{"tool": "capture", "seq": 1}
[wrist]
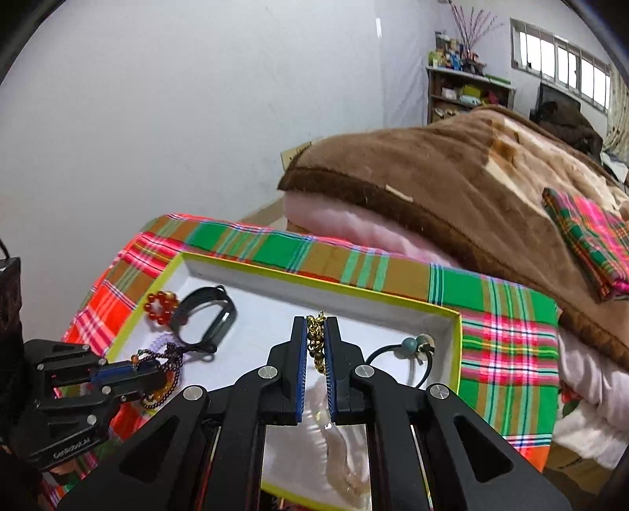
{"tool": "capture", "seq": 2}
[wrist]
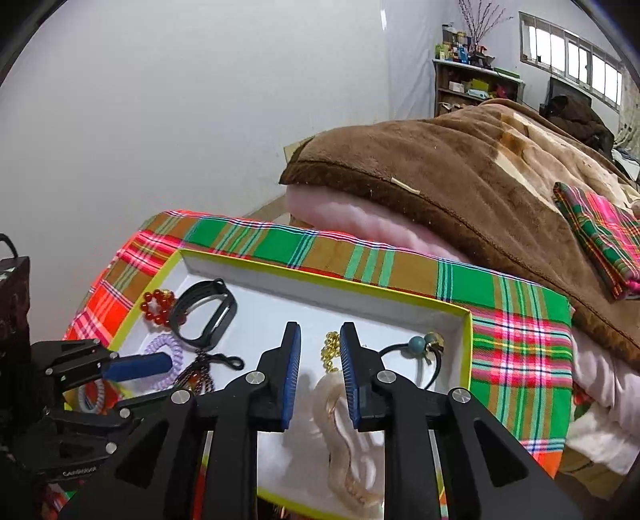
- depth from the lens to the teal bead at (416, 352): 0.155 m
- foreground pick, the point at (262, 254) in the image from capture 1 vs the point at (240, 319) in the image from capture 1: the point at (240, 319) in the image from capture 1
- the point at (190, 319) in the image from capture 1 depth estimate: 0.215 m
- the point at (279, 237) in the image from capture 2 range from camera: 0.265 m
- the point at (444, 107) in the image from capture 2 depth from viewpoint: 1.509 m
